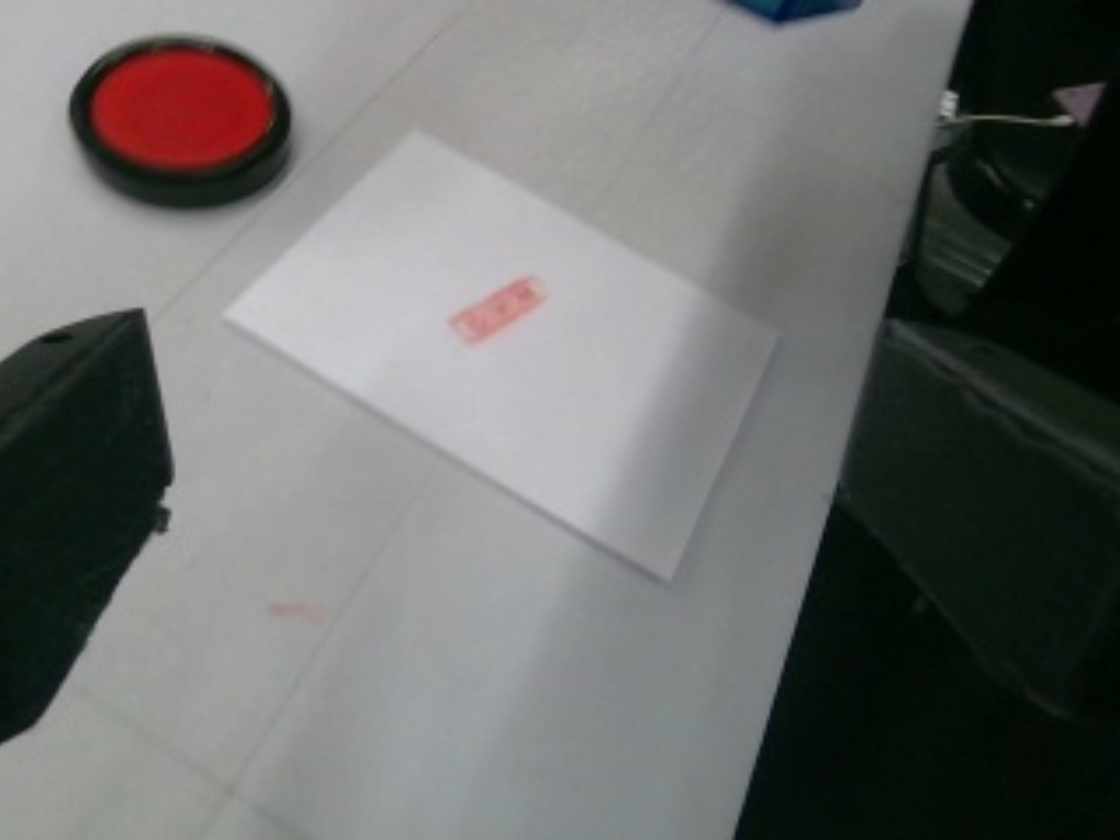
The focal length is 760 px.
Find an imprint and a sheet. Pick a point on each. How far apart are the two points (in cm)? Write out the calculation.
Imprint: at (502, 313), depth ≈ 24.3 cm
Sheet: at (624, 400), depth ≈ 23.5 cm
Offset in the image plane ≈ 4.7 cm
Depth offset = 24.3 - 23.5 = 0.8 cm
Straight-line distance = √(offset in the image plane² + depth offset²) = √(4.7² + 0.8²) = 4.8 cm
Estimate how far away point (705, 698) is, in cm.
19.6
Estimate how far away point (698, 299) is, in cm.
26.0
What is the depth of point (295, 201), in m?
0.250
